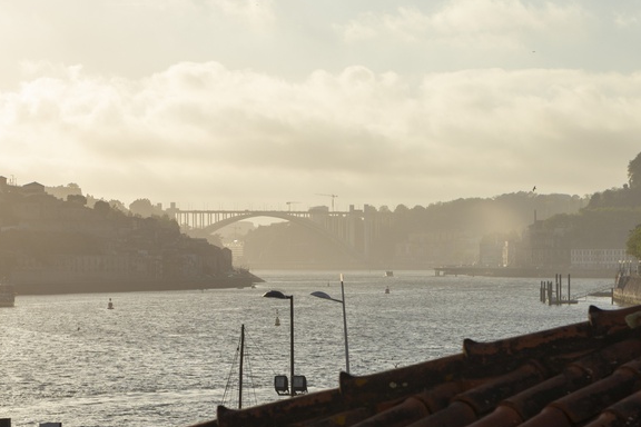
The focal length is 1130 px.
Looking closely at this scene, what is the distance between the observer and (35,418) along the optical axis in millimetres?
47322

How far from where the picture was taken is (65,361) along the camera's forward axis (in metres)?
71.8

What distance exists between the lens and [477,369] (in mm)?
6559

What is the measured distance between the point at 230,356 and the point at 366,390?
66.8m

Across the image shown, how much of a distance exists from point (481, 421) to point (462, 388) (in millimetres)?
769

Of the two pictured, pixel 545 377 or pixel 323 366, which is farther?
pixel 323 366

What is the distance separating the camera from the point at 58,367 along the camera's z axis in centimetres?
6855

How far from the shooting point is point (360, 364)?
2505 inches

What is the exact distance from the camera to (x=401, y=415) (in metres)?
6.09

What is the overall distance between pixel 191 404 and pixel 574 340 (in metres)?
44.4

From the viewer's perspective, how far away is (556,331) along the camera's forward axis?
22.1 feet

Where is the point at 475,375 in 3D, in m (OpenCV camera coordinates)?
(0.89, 0.93, 6.53)

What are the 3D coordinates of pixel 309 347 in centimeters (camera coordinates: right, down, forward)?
(-74, 925, 7788)

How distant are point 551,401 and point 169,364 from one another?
63367 mm

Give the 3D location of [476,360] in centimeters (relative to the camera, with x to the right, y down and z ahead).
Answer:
(90, 86, 661)

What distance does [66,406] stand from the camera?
50.7 meters

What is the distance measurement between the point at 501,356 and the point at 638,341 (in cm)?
77

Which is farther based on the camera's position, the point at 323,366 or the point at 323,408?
the point at 323,366

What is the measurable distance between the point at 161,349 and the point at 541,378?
2875 inches

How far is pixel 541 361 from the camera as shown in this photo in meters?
6.53

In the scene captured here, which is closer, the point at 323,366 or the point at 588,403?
the point at 588,403
